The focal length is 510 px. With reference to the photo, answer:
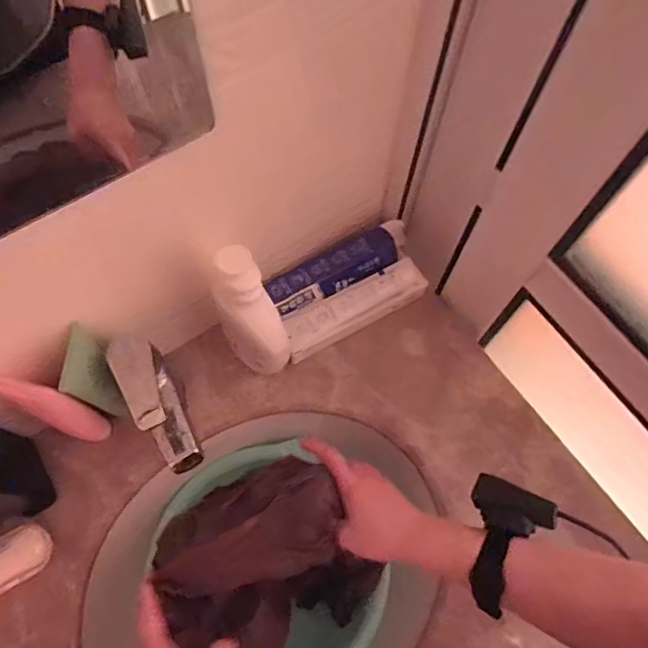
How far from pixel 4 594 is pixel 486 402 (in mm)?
583

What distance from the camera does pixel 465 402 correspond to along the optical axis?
2.040 ft

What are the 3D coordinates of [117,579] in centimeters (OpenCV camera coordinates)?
(-26.1, 32.1, 60.7)

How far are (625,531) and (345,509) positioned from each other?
0.335 metres

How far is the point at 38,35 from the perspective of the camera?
0.790 meters

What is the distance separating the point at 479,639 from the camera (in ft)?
1.685

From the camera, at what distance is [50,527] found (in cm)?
54.2

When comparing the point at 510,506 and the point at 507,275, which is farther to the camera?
the point at 507,275

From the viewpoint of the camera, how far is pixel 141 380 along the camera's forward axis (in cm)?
47.4

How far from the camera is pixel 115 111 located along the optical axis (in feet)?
2.332

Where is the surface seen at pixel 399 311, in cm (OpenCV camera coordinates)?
(9.8, -1.5, 67.2)

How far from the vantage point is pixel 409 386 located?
0.626 meters

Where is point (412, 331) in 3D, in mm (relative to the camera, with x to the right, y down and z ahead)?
(114, 11, 660)

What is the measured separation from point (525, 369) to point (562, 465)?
122 millimetres

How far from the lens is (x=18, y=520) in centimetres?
52.8

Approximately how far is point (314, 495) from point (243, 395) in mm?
196

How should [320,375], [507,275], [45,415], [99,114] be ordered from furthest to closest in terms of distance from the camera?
[99,114] > [320,375] > [507,275] > [45,415]

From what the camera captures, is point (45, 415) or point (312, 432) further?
point (312, 432)

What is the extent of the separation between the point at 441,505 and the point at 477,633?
0.133 meters

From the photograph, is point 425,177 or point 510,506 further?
point 425,177

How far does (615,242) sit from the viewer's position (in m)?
0.456

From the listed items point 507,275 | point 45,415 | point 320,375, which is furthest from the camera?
point 320,375

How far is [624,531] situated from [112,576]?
61.3 cm
